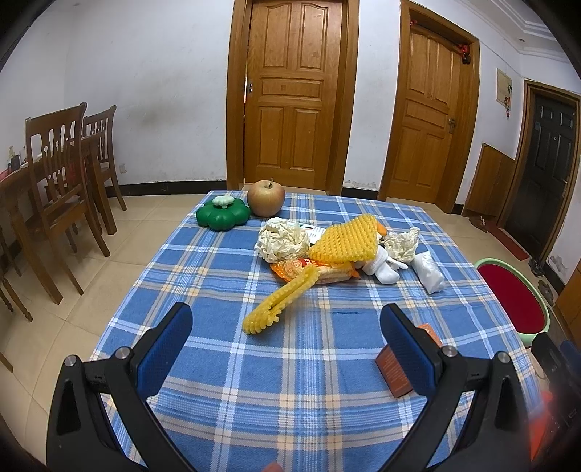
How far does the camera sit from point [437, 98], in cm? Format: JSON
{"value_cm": 149.6}
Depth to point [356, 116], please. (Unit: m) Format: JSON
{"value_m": 1.507}
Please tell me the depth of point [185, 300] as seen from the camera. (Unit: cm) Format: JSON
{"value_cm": 22.9}
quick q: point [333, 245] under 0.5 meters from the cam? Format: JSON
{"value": true}
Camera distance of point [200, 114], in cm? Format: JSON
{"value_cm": 147.9}
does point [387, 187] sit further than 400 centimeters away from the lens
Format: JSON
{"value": false}
